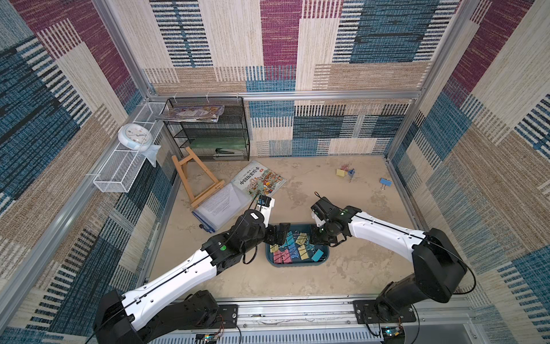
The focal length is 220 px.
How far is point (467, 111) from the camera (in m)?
0.75
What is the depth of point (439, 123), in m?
0.88
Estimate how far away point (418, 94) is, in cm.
95.5
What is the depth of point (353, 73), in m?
0.90
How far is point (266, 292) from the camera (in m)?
0.80
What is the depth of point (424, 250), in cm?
44.5
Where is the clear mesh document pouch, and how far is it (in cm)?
(215, 213), 100.5 cm
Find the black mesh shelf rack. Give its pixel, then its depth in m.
(225, 139), 1.105 m
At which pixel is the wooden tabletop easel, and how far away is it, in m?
(195, 203), 0.992 m
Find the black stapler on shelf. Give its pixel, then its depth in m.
(219, 150), 1.124 m
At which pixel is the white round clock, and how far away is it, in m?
(140, 138), 0.772 m
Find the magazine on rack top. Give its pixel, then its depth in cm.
(211, 113), 88.5 cm
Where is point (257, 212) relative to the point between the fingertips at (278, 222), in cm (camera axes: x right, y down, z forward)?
-5.7, -6.2, -16.8
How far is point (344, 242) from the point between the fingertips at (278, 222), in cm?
22.4
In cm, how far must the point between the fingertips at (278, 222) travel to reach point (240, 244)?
22.9
